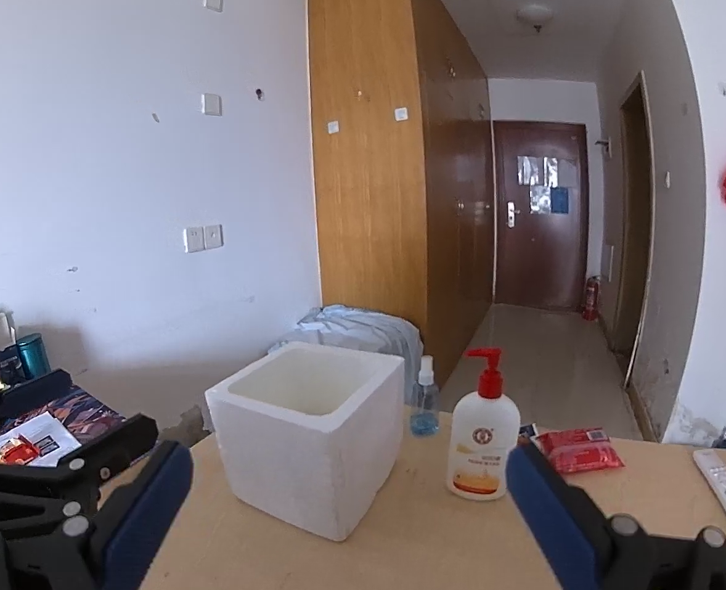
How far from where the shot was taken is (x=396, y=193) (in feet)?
5.615

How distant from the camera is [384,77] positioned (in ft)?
5.204

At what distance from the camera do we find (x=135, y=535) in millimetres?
62

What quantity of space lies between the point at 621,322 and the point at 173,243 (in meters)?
3.034

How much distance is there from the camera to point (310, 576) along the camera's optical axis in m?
0.301

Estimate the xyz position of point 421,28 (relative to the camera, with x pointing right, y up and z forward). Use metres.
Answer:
(0.302, 1.354, 1.546)

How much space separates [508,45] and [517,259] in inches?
87.57

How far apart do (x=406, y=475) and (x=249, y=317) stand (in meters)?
1.208

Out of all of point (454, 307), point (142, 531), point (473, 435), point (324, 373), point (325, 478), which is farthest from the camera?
point (454, 307)

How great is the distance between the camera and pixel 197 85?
3.799ft

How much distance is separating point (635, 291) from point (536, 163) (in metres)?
1.761

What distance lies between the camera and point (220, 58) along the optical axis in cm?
122.4

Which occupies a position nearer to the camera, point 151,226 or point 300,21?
point 151,226

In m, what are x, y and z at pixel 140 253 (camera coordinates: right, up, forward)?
(-0.704, 0.148, 1.050)

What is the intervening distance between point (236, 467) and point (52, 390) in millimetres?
265

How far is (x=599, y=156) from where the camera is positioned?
3.165 metres

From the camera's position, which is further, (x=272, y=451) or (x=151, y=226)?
(x=151, y=226)

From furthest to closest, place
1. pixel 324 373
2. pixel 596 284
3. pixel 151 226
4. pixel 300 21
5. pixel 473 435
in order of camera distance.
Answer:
pixel 596 284, pixel 300 21, pixel 151 226, pixel 324 373, pixel 473 435

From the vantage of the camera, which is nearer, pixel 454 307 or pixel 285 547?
pixel 285 547

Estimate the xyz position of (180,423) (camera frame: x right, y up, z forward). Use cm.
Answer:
(-67.0, -45.9, 120.8)

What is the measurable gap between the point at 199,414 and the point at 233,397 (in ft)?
3.609

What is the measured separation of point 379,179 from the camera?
1726 millimetres

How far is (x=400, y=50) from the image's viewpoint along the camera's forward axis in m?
1.517
